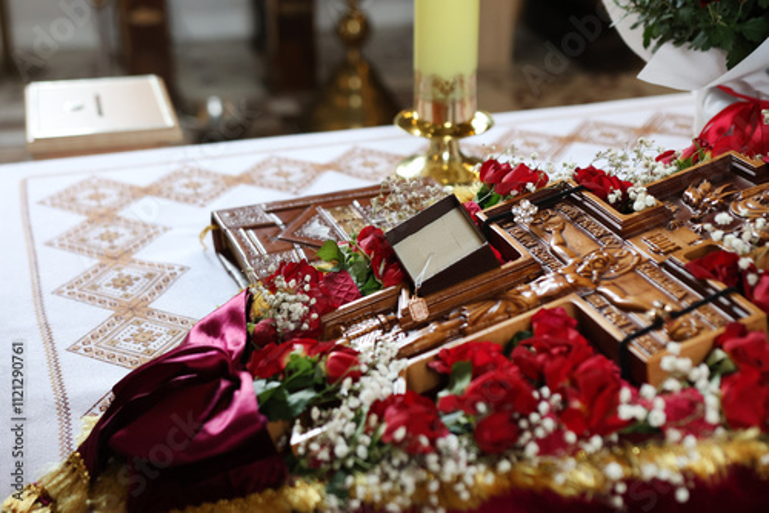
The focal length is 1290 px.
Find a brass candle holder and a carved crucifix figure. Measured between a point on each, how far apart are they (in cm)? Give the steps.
Brass candle holder: at (442, 149), depth ≈ 133.1 cm
Carved crucifix figure: at (539, 291), depth ≈ 95.1 cm
Offset across the image ≈ 14.7 cm
Depth offset = 133.1 − 95.1 = 38.0 cm
Total distance = √(offset across the image² + depth offset²) = √(14.7² + 38.0²) = 40.7 cm
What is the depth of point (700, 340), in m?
0.873
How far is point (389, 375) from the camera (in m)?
0.887
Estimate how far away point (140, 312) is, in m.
1.131
